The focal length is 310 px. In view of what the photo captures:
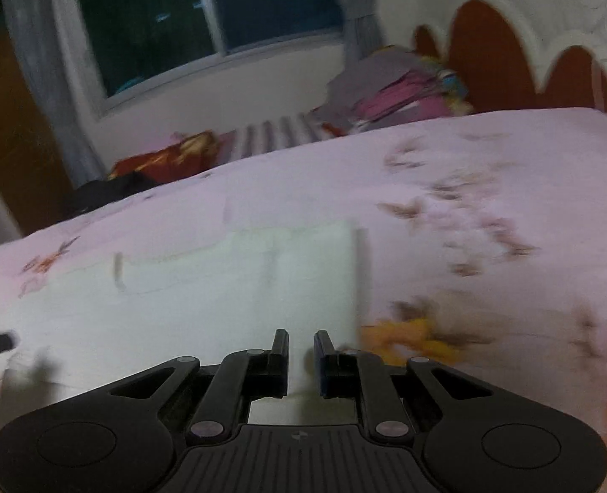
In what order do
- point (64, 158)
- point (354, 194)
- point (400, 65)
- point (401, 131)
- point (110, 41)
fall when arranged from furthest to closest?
point (64, 158), point (110, 41), point (400, 65), point (401, 131), point (354, 194)

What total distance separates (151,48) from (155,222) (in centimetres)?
181.2

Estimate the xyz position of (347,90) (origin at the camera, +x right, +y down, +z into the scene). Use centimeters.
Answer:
(21.5, -77.0, 141.5)

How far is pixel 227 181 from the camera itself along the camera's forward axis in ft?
1.525

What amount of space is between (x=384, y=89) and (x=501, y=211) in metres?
1.137

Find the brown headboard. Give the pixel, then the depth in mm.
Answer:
[490, 55], 968 mm

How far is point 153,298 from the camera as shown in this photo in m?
0.287

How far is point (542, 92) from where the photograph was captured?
2.550 ft

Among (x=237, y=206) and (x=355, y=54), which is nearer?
(x=237, y=206)

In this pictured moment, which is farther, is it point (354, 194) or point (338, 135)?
point (338, 135)

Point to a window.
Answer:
(199, 25)

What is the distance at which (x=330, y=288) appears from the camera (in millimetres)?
256

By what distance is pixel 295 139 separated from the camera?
143.5cm

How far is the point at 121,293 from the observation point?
0.305m

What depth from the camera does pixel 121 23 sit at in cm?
137.3

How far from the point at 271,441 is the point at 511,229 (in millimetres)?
307

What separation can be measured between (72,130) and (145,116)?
51.7cm

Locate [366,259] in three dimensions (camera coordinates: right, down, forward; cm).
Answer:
(5.6, 1.1, 27.7)

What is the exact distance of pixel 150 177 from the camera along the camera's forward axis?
1.174m
